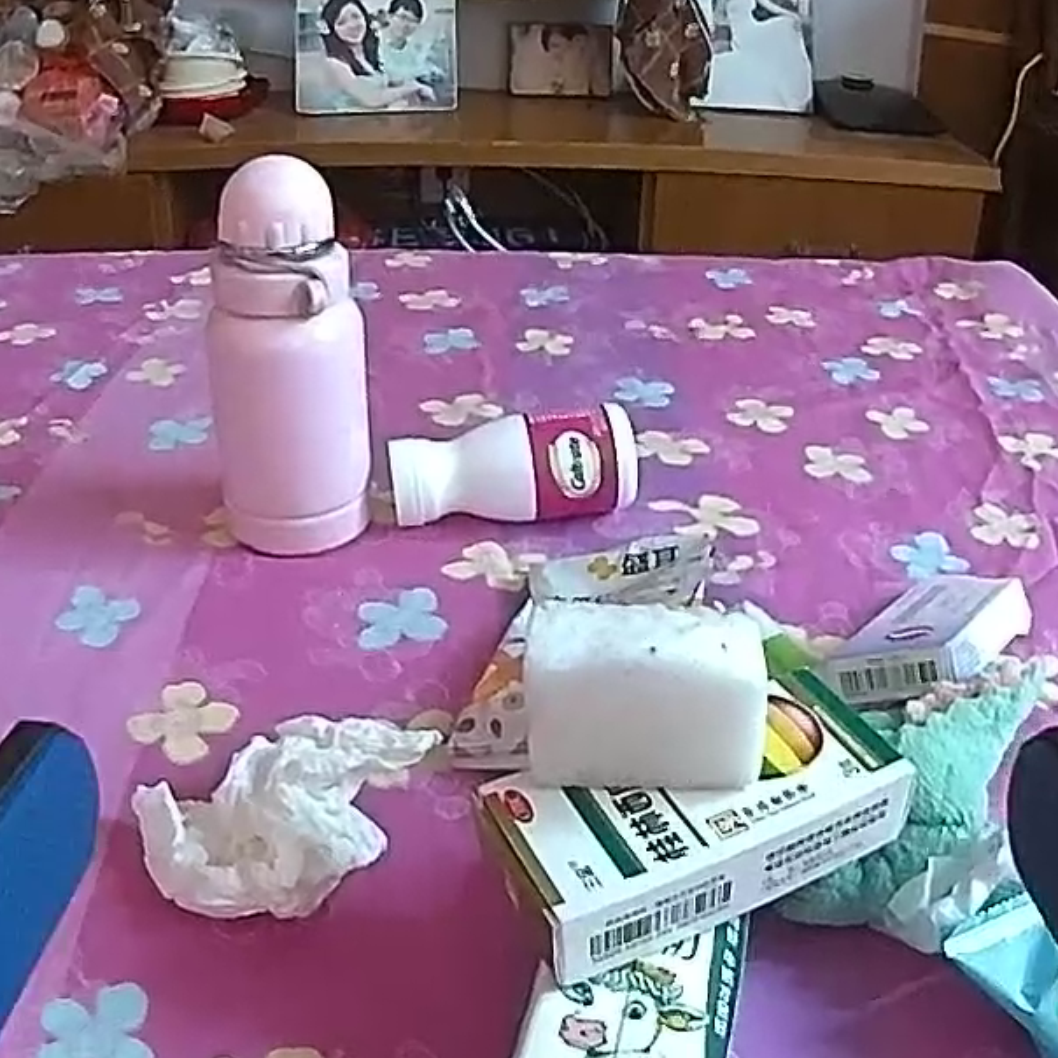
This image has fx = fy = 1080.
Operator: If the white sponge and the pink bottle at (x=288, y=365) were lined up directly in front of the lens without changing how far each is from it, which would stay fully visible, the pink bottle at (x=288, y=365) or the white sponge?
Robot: the white sponge
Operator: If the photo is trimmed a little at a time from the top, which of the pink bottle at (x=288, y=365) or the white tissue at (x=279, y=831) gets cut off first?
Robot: the pink bottle
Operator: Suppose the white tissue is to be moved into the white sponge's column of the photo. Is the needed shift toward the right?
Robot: yes
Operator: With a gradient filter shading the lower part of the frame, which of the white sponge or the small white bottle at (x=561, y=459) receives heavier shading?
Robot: the white sponge
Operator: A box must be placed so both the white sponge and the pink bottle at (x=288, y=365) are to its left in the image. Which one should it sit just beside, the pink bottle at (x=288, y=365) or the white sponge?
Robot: the white sponge
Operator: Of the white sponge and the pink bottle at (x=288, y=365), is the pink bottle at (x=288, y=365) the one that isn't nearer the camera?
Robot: yes
